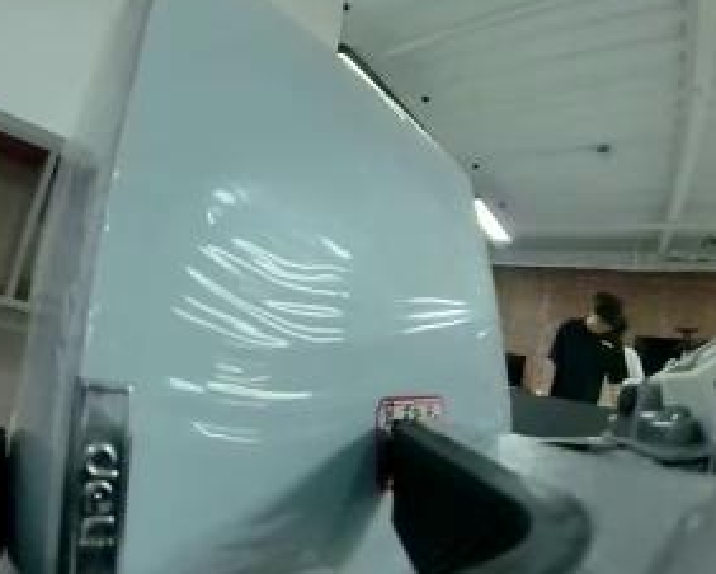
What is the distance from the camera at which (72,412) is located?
0.180 ft

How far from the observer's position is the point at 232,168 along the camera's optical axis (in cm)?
9.2

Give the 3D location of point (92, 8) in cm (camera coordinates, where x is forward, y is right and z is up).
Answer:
(47.7, -44.3, 52.1)

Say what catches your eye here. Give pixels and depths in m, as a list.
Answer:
- small metal badge [100, 488]: 0.056 m

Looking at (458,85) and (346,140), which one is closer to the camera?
(346,140)

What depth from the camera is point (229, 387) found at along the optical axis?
0.08m

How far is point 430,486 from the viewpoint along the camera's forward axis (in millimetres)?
101

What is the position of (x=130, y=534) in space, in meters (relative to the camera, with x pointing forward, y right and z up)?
(0.060, -0.040, -0.051)

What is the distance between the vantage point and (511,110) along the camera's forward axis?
285.8 cm

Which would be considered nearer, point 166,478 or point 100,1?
point 166,478

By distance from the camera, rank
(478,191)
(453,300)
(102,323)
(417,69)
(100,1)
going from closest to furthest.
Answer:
(102,323) < (453,300) < (100,1) < (417,69) < (478,191)

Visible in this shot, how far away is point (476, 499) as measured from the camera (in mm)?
84

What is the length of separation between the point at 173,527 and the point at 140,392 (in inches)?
1.22

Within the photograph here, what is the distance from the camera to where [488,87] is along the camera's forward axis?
263.1 centimetres

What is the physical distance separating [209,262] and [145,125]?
3.7 cm

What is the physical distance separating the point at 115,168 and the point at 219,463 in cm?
7.1

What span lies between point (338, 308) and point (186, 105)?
7.0 centimetres

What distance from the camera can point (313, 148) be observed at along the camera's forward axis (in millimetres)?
113
